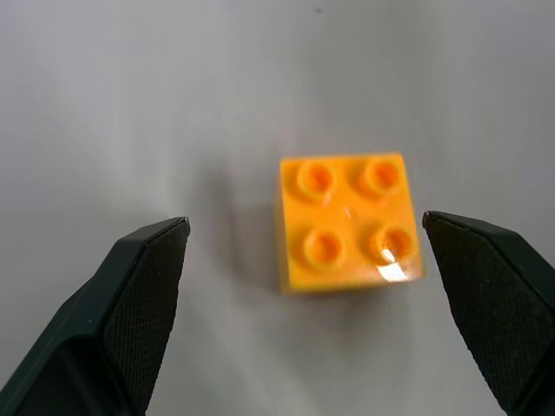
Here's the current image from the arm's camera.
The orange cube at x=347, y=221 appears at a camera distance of 9 cm.
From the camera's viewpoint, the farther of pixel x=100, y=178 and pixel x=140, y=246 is pixel x=100, y=178.
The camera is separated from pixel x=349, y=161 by 9 cm.
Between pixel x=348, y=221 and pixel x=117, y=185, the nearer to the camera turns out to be pixel x=348, y=221.
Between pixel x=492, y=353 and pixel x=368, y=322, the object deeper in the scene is pixel x=368, y=322.
